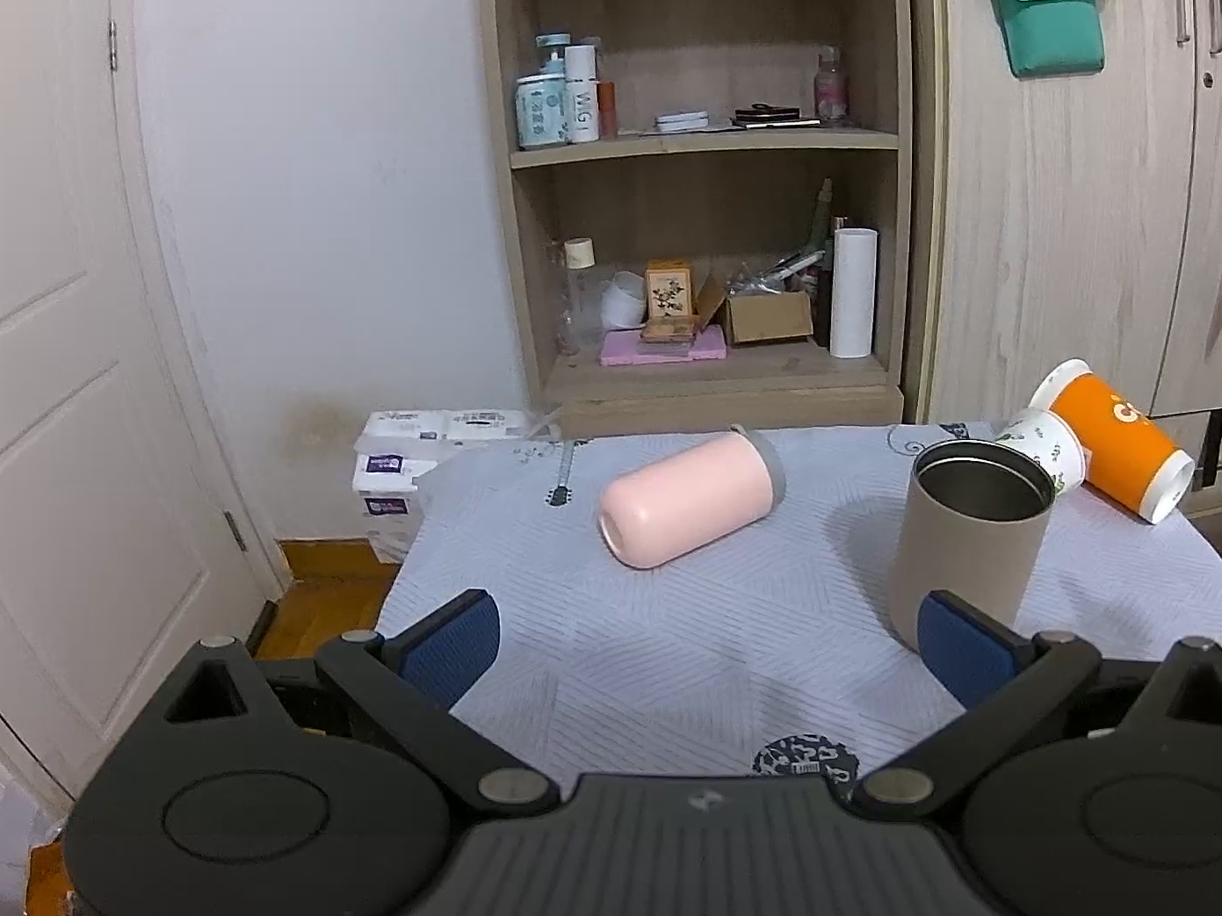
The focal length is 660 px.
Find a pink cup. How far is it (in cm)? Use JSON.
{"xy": [688, 501], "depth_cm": 41.2}
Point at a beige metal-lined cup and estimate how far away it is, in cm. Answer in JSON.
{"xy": [971, 537], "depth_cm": 29.0}
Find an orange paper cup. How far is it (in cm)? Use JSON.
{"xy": [1114, 449], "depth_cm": 43.6}
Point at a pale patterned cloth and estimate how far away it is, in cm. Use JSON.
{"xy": [693, 648], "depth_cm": 36.3}
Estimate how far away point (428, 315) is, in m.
1.151
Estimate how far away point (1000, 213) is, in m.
0.693
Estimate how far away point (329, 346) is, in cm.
116.6
